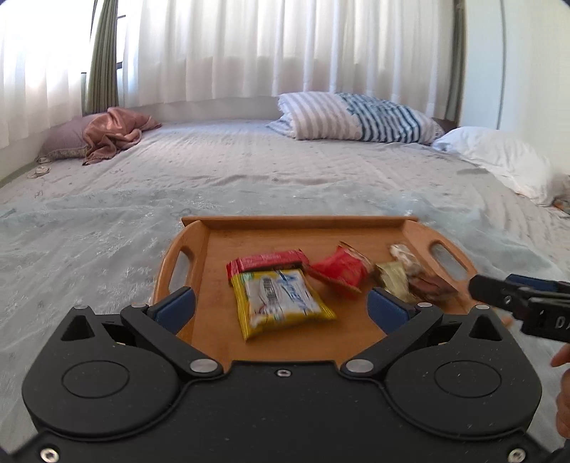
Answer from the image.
[INFO] the spot at <117, 52> camera distance: 110 cm
[INFO] 3D distance between the spot at <65, 279> and the spot at <117, 52>: 157 cm
[INFO] the spot at <297, 249> distance from lens: 34 cm
[INFO] Euclidean distance the spot at <353, 302> to the spot at <385, 104>: 136 cm
[INFO] camera-to-spot at <353, 302> distance: 26 cm
[INFO] the spot at <385, 104> distance from viewpoint: 130 cm
[INFO] farther object (the spot at <65, 279> | the spot at <371, 56>): the spot at <371, 56>
[INFO] Euclidean the spot at <371, 56>–the spot at <259, 64>: 70 cm
